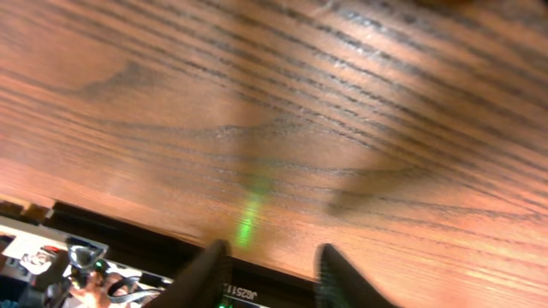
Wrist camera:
depth reading for the spot at (257,142):
6.7 centimetres.
farther object (the spot at (114,204) | the spot at (206,190)):
The spot at (114,204).
the spot at (300,191) observed depth:
8.5 centimetres.
